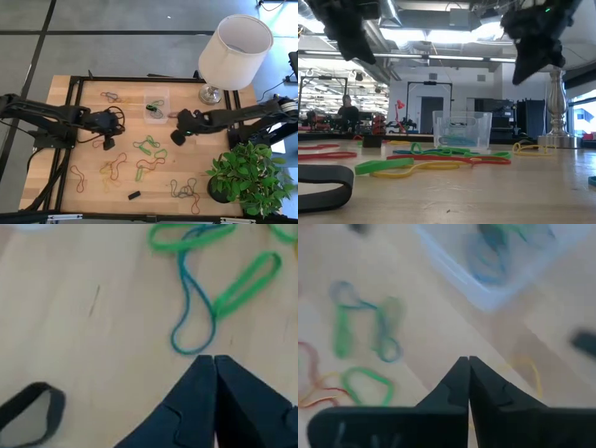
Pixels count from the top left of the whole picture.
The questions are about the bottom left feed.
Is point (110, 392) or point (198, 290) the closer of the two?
point (110, 392)

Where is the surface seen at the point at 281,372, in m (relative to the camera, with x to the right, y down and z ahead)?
(0.095, 0.025, 0.269)

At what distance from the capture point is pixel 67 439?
0.803 ft

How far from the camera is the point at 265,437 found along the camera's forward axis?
6.3 centimetres

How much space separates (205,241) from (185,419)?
242mm

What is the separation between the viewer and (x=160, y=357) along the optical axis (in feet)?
0.87

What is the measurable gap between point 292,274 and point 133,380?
0.15 meters

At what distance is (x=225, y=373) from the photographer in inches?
3.62

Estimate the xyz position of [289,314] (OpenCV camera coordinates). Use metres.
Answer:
(0.106, -0.016, 0.282)

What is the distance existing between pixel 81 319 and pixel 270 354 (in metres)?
0.14

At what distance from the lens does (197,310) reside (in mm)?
276

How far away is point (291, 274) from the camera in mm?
292

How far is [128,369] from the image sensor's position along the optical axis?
260mm

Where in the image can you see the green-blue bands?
(204,241)

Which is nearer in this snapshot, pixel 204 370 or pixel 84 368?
pixel 204 370

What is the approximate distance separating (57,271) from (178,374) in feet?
0.37

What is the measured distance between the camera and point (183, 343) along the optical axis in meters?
0.27

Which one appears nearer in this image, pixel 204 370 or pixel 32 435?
pixel 204 370
